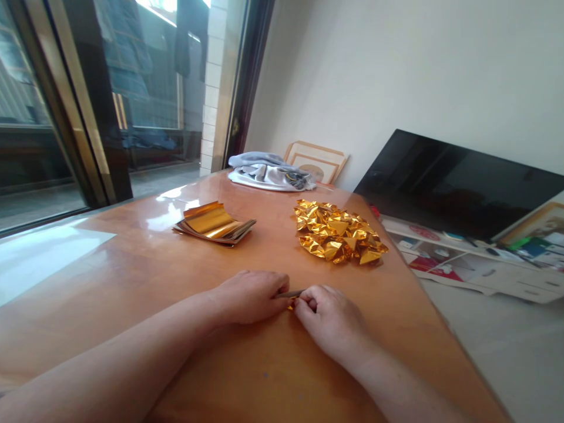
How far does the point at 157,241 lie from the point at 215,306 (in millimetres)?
269

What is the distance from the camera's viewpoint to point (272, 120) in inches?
57.75

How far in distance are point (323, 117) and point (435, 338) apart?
5.302 ft

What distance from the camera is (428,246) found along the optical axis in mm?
1788

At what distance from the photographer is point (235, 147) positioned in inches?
54.08

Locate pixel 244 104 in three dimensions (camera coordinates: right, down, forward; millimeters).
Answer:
(-226, -871, 1208)

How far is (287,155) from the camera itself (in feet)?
5.19

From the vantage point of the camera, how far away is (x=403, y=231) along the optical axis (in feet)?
4.59

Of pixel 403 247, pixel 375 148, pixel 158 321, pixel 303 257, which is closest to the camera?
pixel 158 321

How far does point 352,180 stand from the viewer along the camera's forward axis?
4.761 ft

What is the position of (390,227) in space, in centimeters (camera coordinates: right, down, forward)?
(85.6, 16.6, 142.2)

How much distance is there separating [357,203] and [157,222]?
0.96m

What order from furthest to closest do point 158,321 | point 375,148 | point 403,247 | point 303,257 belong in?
point 403,247, point 375,148, point 303,257, point 158,321

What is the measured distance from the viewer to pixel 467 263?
1.57 m

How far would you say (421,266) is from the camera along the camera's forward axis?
1.64 meters

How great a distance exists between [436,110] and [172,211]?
1.57 m

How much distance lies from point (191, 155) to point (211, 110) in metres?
0.77

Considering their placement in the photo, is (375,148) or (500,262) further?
(500,262)

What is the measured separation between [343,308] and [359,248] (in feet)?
0.90

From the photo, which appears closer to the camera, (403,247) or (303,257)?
(303,257)

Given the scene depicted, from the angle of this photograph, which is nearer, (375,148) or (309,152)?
(375,148)

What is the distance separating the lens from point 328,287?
307mm

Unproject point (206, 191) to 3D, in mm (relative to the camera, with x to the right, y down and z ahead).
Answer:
(-654, -231, 1684)
